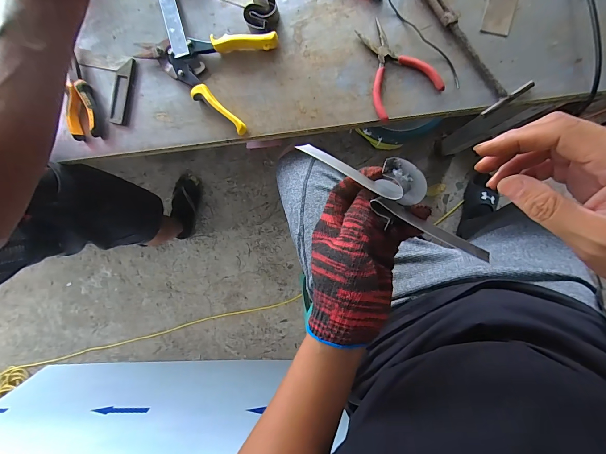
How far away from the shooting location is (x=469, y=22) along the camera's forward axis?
450mm

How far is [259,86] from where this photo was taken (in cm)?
50.2

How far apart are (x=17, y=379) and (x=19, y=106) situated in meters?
1.801

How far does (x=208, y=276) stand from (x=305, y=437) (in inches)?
43.54

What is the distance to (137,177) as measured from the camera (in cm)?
134.3

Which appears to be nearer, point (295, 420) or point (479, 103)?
point (295, 420)

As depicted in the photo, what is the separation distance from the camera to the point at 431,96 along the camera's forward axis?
470mm

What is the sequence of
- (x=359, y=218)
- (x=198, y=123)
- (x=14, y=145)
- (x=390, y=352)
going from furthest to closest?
(x=198, y=123), (x=390, y=352), (x=14, y=145), (x=359, y=218)

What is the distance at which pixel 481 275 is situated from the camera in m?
0.456

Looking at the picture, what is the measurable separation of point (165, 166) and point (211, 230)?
0.338m

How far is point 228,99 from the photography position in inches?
19.99

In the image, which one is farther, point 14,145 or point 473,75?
point 473,75

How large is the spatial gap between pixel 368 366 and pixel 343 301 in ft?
0.705

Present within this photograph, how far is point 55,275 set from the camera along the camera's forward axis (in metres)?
1.427

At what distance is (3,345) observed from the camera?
1.518 metres

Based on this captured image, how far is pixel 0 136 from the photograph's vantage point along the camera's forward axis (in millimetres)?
276

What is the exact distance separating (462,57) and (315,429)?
52.4 cm

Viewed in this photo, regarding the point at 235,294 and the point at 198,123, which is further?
the point at 235,294

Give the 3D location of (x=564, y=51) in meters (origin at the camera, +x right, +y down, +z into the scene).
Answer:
(0.373, -0.250, 0.438)

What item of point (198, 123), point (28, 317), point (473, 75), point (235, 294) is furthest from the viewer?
point (28, 317)

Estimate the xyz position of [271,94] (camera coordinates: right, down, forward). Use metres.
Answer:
(-0.051, -0.215, 0.497)

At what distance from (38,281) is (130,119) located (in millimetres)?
1346

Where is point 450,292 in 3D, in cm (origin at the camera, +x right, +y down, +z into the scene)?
(20.4, 9.0, 42.3)
